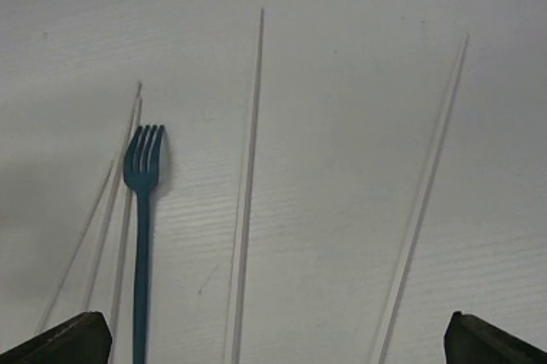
> If the image is split into two equal columns numbered 0 and 1 from the right, which holds the blue fork at pixel (141, 264), column 0 or column 1?
column 1
> Splitting the photo into two halves along a vertical line through the gripper, is the blue fork at pixel (141, 264) missing from the left or right part?
right
